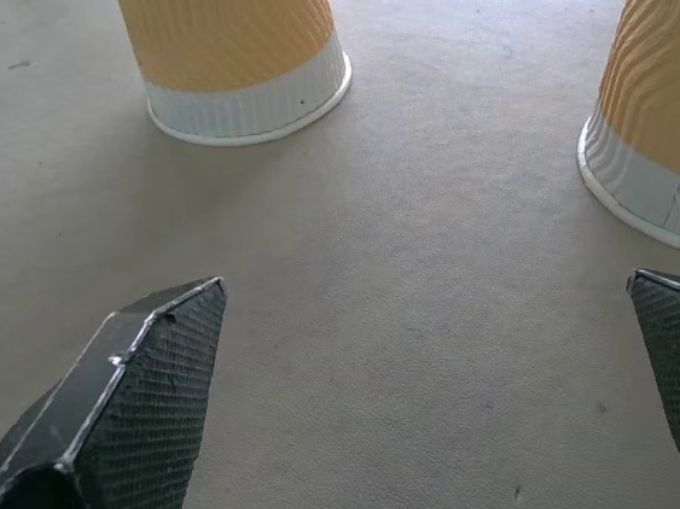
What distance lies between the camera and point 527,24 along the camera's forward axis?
213 mm

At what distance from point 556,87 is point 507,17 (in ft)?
0.17

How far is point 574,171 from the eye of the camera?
0.521 feet

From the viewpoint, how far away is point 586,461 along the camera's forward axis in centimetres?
10.6

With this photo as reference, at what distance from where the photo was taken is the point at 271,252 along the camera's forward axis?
0.15m

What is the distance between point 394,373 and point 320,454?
23 mm

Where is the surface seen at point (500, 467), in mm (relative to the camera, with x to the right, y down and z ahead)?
(31, 41, 108)

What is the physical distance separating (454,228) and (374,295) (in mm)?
30

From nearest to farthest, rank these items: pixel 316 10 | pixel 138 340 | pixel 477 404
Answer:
pixel 138 340, pixel 477 404, pixel 316 10

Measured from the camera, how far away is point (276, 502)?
0.361 ft

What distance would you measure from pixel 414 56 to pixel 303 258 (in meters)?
0.10

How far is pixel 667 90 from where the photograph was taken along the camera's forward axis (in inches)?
5.01

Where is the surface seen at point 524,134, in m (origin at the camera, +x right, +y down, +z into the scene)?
(0.058, -0.038, 0.171)

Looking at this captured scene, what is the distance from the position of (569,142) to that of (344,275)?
3.26 inches

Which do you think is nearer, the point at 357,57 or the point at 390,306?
the point at 390,306

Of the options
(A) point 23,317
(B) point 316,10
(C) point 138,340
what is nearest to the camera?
(C) point 138,340

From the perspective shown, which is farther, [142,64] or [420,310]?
[142,64]

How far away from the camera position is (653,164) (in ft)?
0.45

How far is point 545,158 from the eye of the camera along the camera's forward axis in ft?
0.53

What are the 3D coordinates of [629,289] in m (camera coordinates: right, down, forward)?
(0.053, 0.006, 0.099)

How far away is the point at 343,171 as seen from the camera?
0.557 ft
